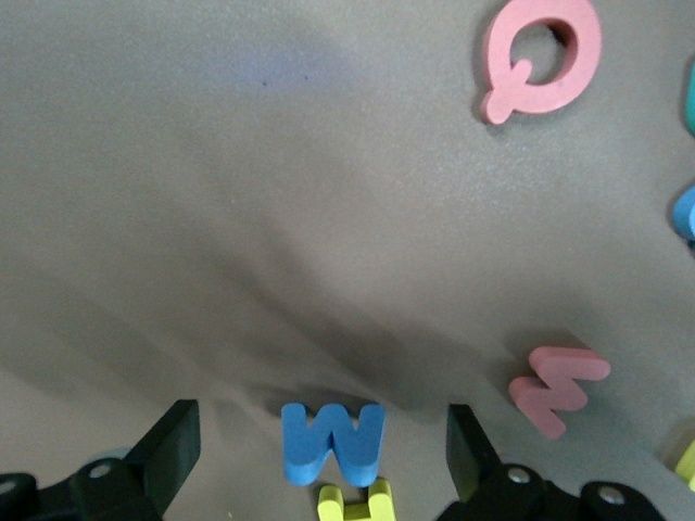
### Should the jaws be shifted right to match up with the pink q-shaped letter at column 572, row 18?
Yes

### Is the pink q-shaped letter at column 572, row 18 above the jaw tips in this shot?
Yes

